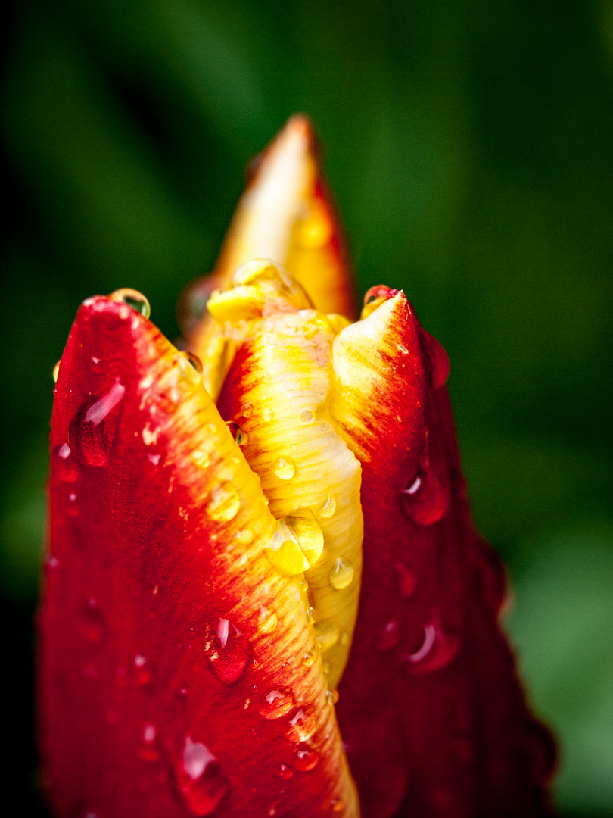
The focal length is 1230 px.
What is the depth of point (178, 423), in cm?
6.5
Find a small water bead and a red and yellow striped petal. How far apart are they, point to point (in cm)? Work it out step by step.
Small water bead: pixel (94, 427), depth ≈ 6.8 cm
Red and yellow striped petal: pixel (297, 457), depth ≈ 7.0 cm
Difference in the image plane ≈ 1.1 cm
Depth difference = 7.0 - 6.8 = 0.2 cm
Distance = √(difference in the image plane² + depth difference²) = √(1.1² + 0.2²) = 1.1 cm
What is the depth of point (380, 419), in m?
0.07
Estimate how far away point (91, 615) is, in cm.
8.1
